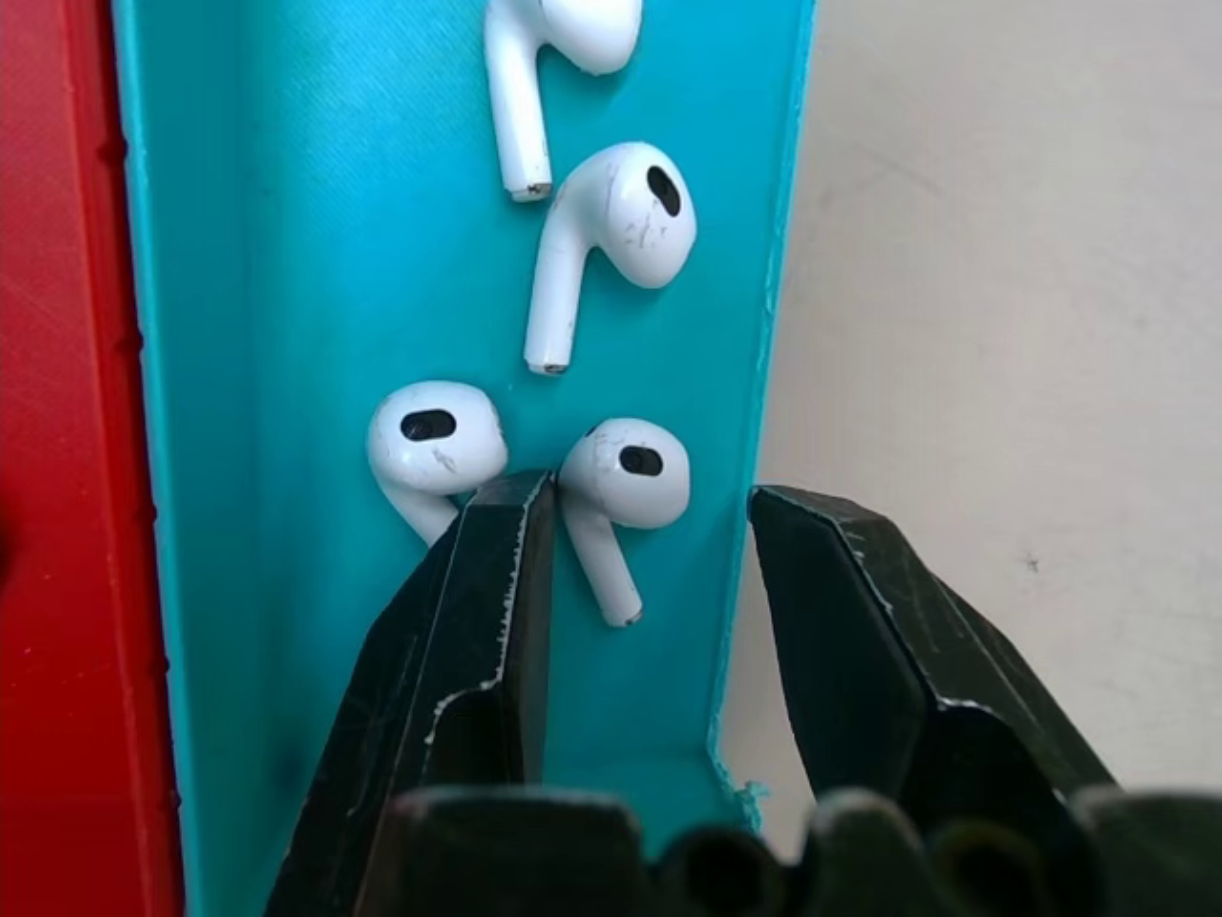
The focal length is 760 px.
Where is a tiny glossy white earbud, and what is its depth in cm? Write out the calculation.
Location: (434, 444)
Edges: (386, 493), (486, 393)
Apparent size = √((486 − 386)² + (493 − 393)²) = 141 px
Actual size ≈ 1.7 cm
Distance from the camera = focal length × actual size ÷ apparent size = 760 × 1.7 ÷ 141 = 9.2 cm
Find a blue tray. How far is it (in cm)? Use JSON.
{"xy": [337, 249], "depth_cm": 9.4}
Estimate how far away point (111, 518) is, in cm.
7.2
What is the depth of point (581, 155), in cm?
9.5
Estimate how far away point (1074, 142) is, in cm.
11.1
